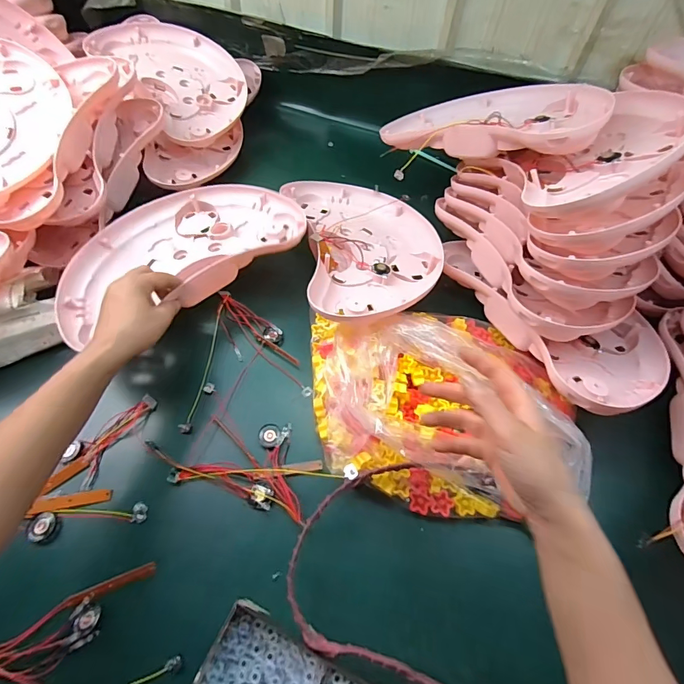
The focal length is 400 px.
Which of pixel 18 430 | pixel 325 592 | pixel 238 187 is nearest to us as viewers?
pixel 18 430

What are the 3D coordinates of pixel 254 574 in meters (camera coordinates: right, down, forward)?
(-0.090, 0.233, 0.441)

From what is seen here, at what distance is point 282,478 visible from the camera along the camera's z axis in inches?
18.96

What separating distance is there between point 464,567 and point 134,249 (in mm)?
600

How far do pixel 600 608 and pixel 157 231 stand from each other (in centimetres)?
66.5

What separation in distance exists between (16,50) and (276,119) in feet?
1.742

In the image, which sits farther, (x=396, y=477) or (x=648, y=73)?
(x=648, y=73)

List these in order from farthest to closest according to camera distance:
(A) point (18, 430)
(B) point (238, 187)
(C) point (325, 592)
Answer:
1. (B) point (238, 187)
2. (C) point (325, 592)
3. (A) point (18, 430)

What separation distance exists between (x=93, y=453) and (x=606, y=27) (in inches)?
38.16

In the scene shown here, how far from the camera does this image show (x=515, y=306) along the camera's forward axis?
0.475 meters

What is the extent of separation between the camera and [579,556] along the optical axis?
0.997ft

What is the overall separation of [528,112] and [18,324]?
828mm

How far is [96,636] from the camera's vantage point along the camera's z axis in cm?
41.9

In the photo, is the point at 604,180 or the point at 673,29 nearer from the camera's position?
the point at 604,180

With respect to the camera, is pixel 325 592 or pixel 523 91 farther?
pixel 523 91

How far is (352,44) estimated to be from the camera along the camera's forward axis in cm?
73.6

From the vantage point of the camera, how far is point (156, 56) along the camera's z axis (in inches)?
30.43

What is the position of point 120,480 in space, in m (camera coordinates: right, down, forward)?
(-0.255, 0.153, 0.482)

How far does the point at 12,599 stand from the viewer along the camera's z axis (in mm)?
426

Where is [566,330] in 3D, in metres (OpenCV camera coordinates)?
(0.268, -0.018, 0.475)

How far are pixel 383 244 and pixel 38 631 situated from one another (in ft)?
1.985

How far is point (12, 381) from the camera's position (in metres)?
0.528

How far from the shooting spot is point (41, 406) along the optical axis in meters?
0.349
